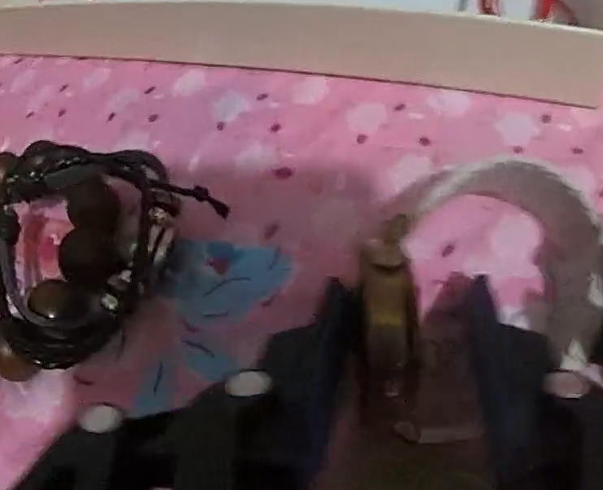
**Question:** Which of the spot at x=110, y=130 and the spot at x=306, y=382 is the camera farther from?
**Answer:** The spot at x=110, y=130

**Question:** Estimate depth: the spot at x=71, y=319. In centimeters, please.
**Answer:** About 13 centimetres

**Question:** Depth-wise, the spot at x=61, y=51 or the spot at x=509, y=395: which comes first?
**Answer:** The spot at x=509, y=395

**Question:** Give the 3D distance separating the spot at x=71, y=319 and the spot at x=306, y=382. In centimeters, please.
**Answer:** About 8 centimetres

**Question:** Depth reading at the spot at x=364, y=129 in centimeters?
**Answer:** About 17 centimetres

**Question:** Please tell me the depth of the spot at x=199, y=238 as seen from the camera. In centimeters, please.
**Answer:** About 15 centimetres

